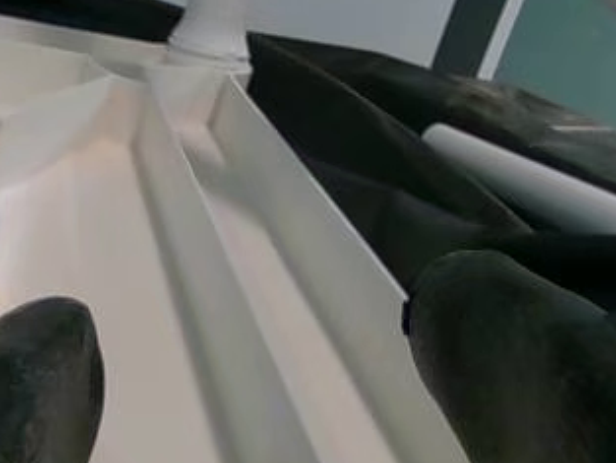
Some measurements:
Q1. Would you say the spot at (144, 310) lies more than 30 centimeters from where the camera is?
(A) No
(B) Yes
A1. A

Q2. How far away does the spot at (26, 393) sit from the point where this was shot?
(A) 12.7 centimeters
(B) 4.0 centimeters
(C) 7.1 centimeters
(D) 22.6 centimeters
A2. C

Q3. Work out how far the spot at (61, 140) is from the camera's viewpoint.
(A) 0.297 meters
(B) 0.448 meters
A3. A

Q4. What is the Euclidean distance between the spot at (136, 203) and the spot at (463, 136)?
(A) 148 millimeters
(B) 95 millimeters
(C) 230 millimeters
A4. C

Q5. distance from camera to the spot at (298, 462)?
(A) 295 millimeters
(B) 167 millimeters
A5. B

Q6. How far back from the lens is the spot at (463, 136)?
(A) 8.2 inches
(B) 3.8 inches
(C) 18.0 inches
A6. C

